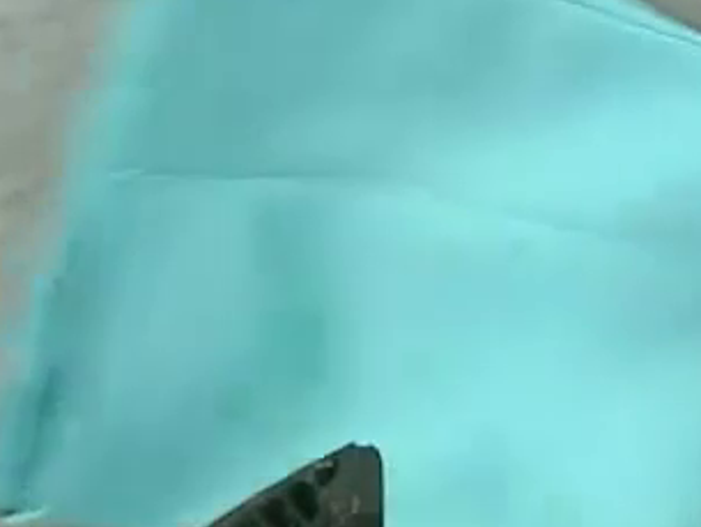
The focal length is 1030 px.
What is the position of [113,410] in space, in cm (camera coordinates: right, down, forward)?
(-5.4, 3.4, 24.4)

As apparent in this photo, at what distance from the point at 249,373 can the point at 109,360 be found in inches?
1.24

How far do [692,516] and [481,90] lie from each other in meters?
0.115

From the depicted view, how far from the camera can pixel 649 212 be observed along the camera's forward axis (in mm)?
233

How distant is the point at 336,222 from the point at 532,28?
0.061 m

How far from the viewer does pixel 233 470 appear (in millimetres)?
247

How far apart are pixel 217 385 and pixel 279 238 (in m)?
0.037

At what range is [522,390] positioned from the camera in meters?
0.243

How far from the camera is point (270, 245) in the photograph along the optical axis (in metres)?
0.239

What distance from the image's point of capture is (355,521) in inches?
4.55

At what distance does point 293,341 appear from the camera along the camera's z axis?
242 mm

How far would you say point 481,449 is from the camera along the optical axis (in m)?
0.245

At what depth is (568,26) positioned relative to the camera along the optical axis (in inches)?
8.96

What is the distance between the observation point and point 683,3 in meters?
0.229

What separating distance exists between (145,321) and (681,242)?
124 mm

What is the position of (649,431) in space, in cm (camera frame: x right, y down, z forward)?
(7.2, 4.0, 24.3)

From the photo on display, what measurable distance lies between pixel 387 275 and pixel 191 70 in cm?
6.2

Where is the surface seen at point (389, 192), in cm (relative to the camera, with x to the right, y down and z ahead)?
(0.9, -1.6, 23.7)
